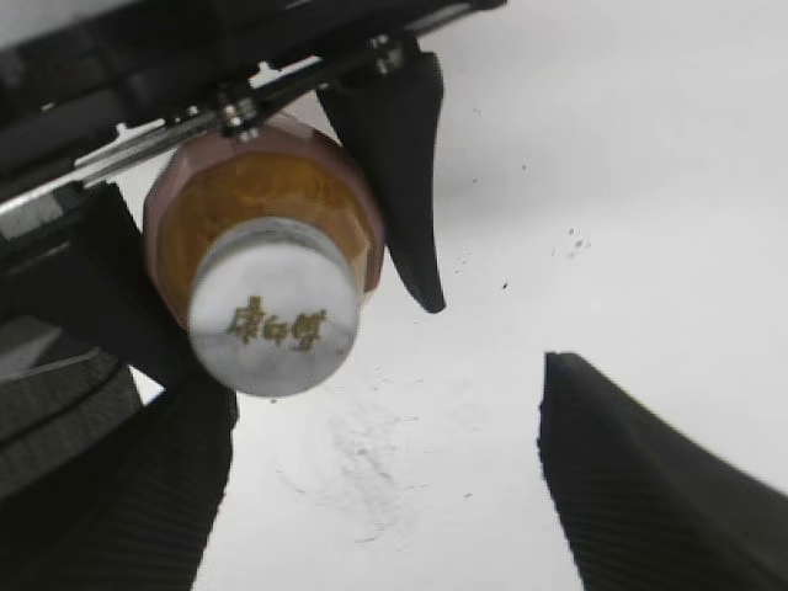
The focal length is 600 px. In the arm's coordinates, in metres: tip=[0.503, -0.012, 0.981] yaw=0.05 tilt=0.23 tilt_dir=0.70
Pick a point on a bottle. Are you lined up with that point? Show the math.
Bottle: at (264, 227)
Spot straight below the gripper: (309, 211)
Gap right in the picture ≈ -0.023 m
Gap up in the picture ≈ 0.036 m, after correcting for the viewing angle (in raw pixels, the point is below the landing spot)
Picture right, in the arm's axes = (cos(yaw), sin(yaw)) = (cos(0.05), sin(0.05)) = (0.999, 0.050)
Picture up, in the arm's axes = (-sin(yaw), cos(yaw)) = (-0.050, 0.999)
Move = gap right * picture right + gap up * picture up = -0.023 * (0.999, 0.050) + 0.036 * (-0.050, 0.999) = (-0.025, 0.035) m
Target = tip + move = (0.503, -0.012) + (-0.025, 0.035) = (0.478, 0.023) m
Distance to move = sqrt((-0.025)^2 + 0.035^2) = 0.043 m
Lined up (within 0.02 m)? 0.043 >= 0.02, so no
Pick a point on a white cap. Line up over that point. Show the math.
White cap: at (275, 307)
Spot straight below the gripper: (309, 211)
Gap right in the picture ≈ -0.022 m
Gap up in the picture ≈ 0.024 m, after correcting for the viewing angle (in raw pixels, the point is below the landing spot)
Picture right, in the arm's axes = (cos(yaw), sin(yaw)) = (cos(0.05), sin(0.05)) = (0.999, 0.050)
Picture up, in the arm's axes = (-sin(yaw), cos(yaw)) = (-0.050, 0.999)
Move = gap right * picture right + gap up * picture up = -0.022 * (0.999, 0.050) + 0.024 * (-0.050, 0.999) = (-0.023, 0.023) m
Target = tip + move = (0.503, -0.012) + (-0.023, 0.023) = (0.480, 0.011) m
Distance to move = sqrt((-0.023)^2 + 0.023^2) = 0.033 m
Lined up before the move (within 0.02 m)? 0.033 >= 0.02, so no
